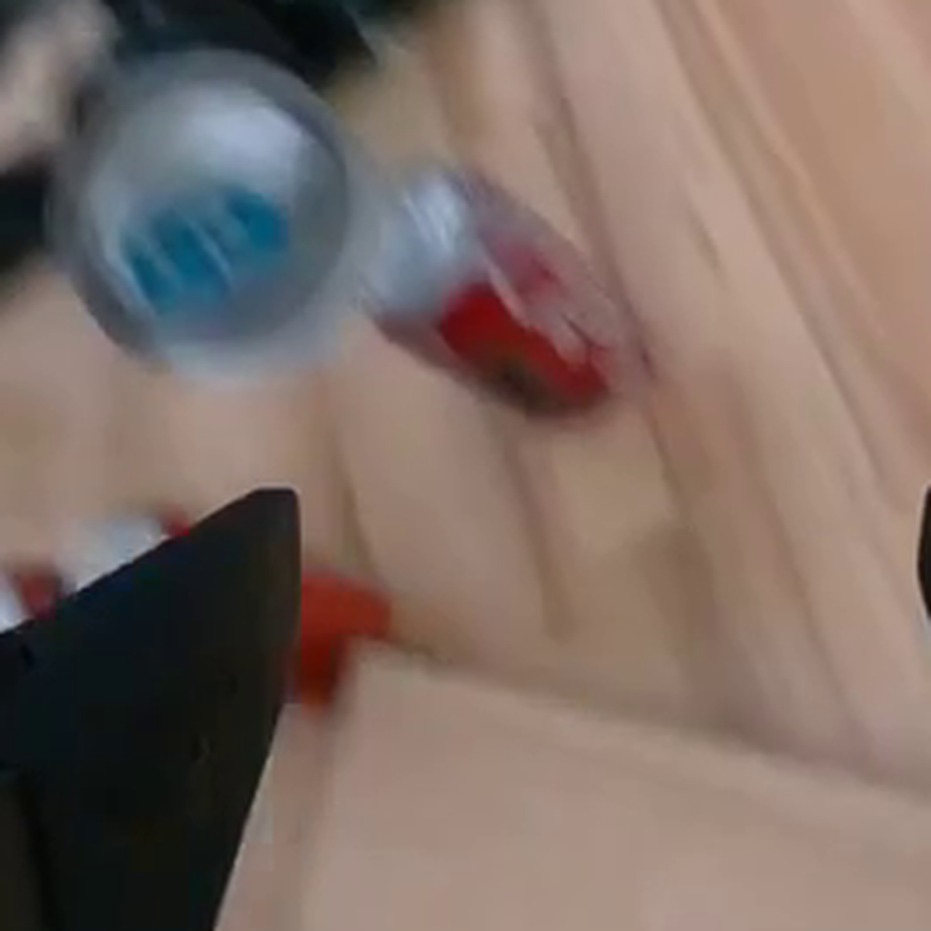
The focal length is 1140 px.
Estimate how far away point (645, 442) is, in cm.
44.4
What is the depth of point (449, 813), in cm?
38.5
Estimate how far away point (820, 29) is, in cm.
47.3
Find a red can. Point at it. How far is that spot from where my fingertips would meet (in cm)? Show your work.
Where the fingertips would meet: at (624, 525), depth ~ 10.9 cm
Red can: at (491, 302), depth ~ 36.8 cm
Forward = object depth - fingertip depth = 36.8 - 10.9 = 25.9 cm
Right of the fingertips ~ -1.8 cm
Down from the fingertips ~ -2.8 cm
Straight-line distance = sqrt(forward**2 + right**2 + down**2) = sqrt(25.9**2 + (-1.8)**2 + (-2.8)**2) = 26.1 cm
